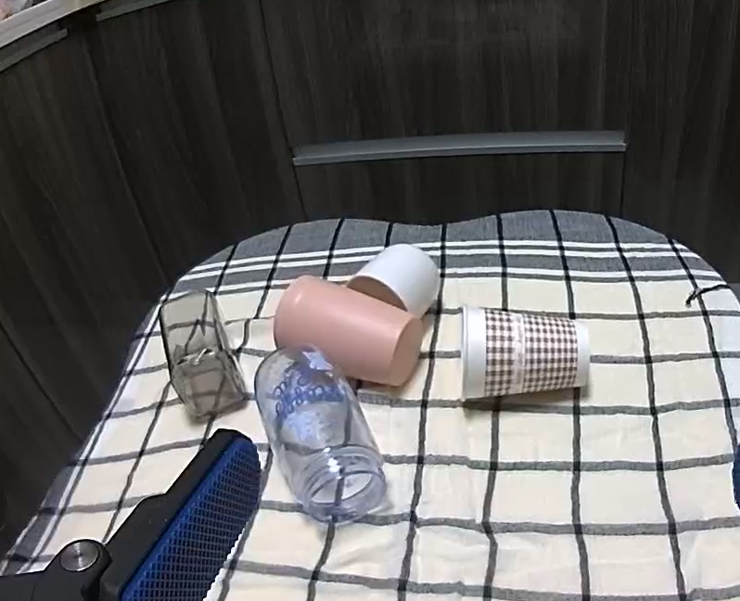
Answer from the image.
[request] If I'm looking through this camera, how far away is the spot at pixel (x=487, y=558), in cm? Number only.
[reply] 33.0
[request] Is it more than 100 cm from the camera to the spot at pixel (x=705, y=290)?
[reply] no
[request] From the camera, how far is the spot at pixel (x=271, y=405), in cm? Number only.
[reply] 38.8
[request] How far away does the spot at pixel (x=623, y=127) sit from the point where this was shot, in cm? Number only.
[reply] 86.1
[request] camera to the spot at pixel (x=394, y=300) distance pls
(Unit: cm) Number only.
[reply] 46.9
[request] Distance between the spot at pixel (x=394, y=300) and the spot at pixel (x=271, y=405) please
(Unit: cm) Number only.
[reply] 14.1
